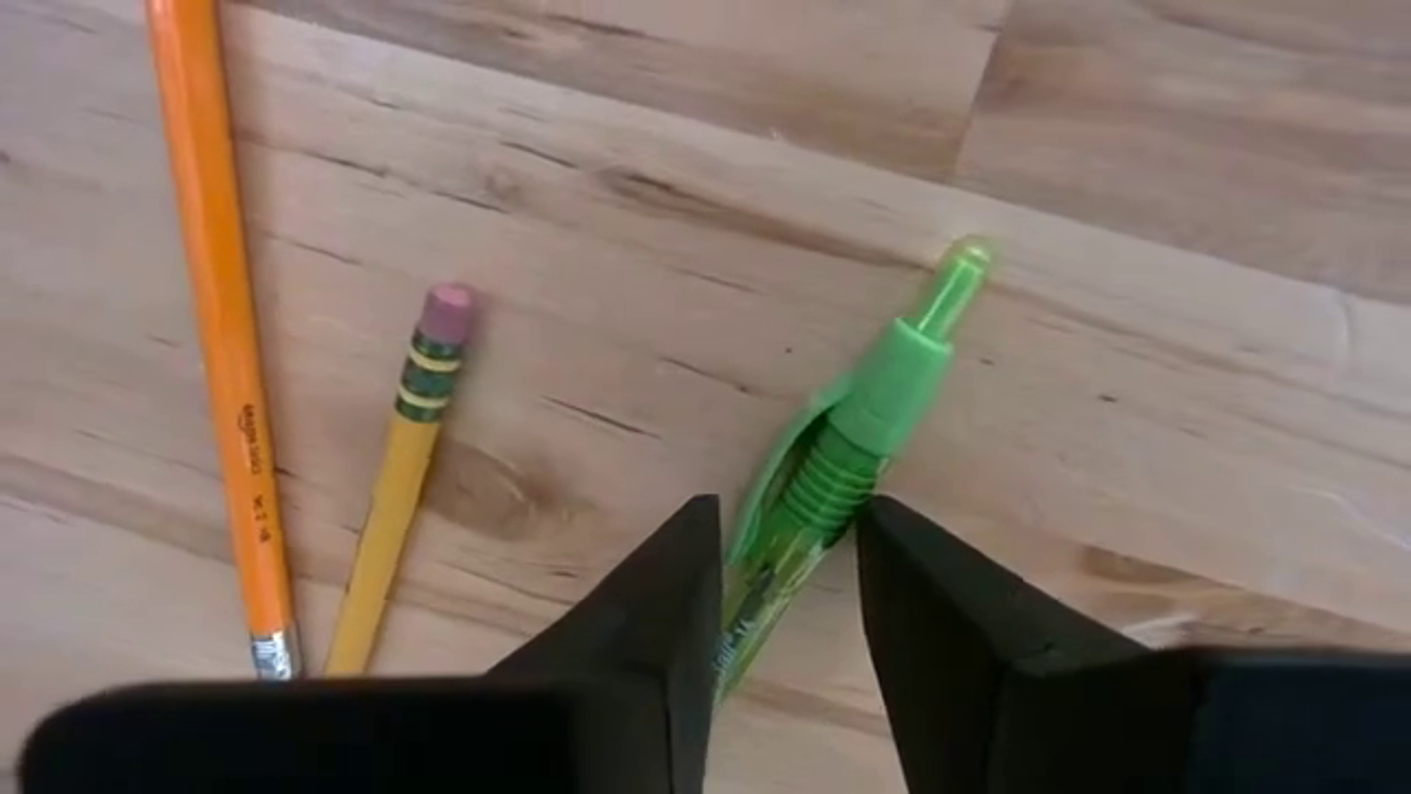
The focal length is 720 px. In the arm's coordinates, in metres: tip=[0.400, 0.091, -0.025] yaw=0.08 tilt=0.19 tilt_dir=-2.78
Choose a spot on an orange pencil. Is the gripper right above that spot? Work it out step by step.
Orange pencil: at (223, 331)
Where the gripper would land: (788, 518)
Error right in the image ≈ -0.070 m
Error up in the image ≈ 0.032 m
Image right, in the arm's axes = (cos(yaw), sin(yaw)) = (cos(0.08), sin(0.08)) = (0.997, 0.080)
Image up, in the arm's axes = (-sin(yaw), cos(yaw)) = (-0.080, 0.997)
Move = error right × image right + error up × image up = -0.070 × (0.997, 0.080) + 0.032 × (-0.080, 0.997) = (-0.072, 0.026) m
Target = tip + move = (0.400, 0.091) + (-0.072, 0.026) = (0.328, 0.117) m
Distance to move = √((-0.072)² + 0.026²) = 0.077 m
Lined up (within 0.02 m)? 0.077 ≥ 0.02, so no
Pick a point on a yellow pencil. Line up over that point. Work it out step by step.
Yellow pencil: at (406, 477)
Where the gripper would land: (788, 518)
Error right in the image ≈ -0.049 m
Error up in the image ≈ 0.012 m
Image right, in the arm's axes = (cos(yaw), sin(yaw)) = (cos(0.08), sin(0.08)) = (0.997, 0.080)
Image up, in the arm's axes = (-sin(yaw), cos(yaw)) = (-0.080, 0.997)
Move = error right × image right + error up × image up = -0.049 × (0.997, 0.080) + 0.012 × (-0.080, 0.997) = (-0.050, 0.008) m
Target = tip + move = (0.400, 0.091) + (-0.050, 0.008) = (0.350, 0.099) m
Distance to move = √((-0.050)² + 0.008²) = 0.051 m
Lined up already (within 0.02 m)? 0.051 ≥ 0.02, so no
